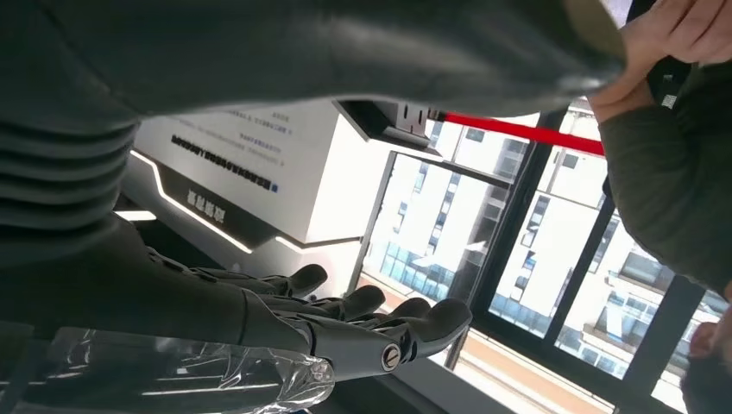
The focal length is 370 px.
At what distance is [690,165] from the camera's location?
0.609 m
